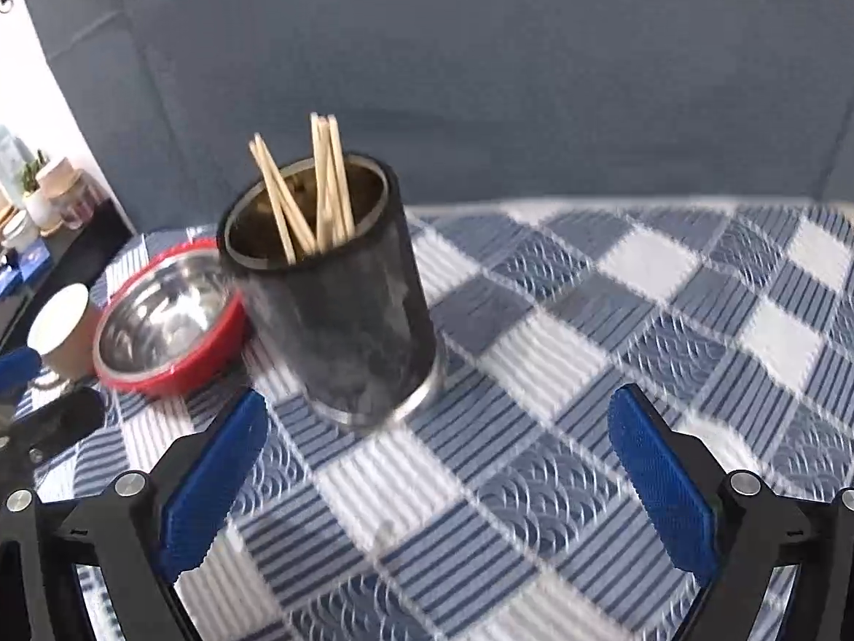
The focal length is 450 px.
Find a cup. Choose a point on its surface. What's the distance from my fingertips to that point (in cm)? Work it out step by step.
Where the fingertips would meet: pixel (434, 393), depth ≈ 12.9 cm
Cup: pixel (345, 316), depth ≈ 23.1 cm
Forward = object depth - fingertip depth = 23.1 - 12.9 = 10.2 cm
Right of the fingertips ≈ -4.5 cm
Down from the fingertips ≈ -1.2 cm
Straight-line distance = √(forward² + right² + down²) = √(10.2² + (-4.5)² + (-1.2)²) = 11.2 cm
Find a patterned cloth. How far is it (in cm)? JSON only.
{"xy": [471, 564], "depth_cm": 22.7}
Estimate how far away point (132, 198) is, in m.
0.53
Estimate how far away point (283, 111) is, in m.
0.41
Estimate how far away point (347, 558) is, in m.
0.24
